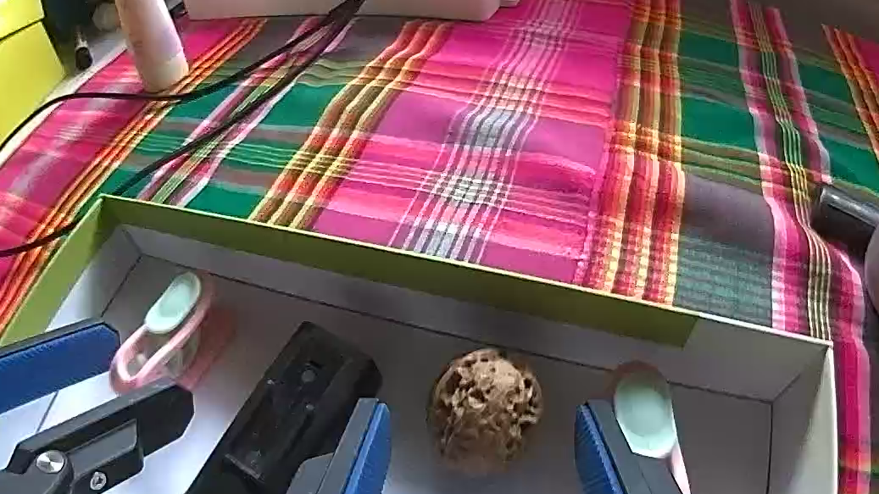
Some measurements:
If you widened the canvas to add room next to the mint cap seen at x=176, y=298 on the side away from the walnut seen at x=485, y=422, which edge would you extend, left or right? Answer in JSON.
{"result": "left"}

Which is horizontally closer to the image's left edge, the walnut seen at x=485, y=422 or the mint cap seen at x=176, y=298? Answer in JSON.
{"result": "the mint cap"}

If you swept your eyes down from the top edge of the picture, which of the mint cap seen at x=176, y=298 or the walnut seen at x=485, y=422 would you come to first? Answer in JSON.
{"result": "the mint cap"}

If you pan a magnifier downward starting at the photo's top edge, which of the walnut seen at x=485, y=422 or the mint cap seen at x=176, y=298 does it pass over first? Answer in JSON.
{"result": "the mint cap"}

